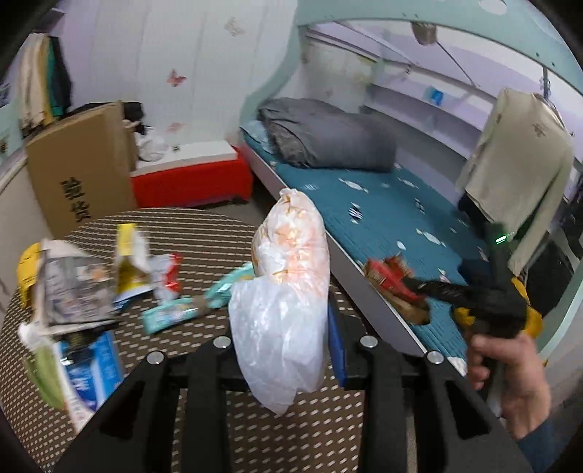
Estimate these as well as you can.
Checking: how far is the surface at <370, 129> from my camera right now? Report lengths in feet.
It's roughly 4.2 feet from the lens.

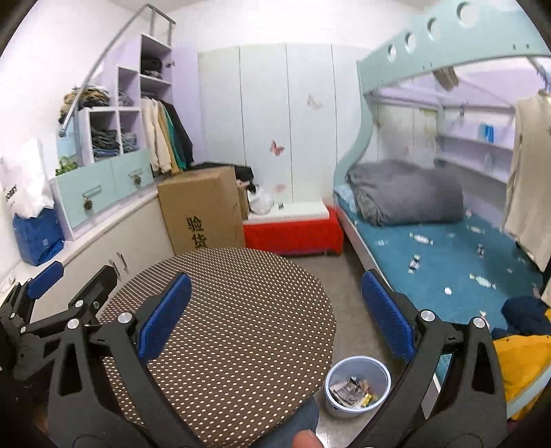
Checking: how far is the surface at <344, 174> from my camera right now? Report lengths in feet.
It's roughly 5.9 feet from the lens.

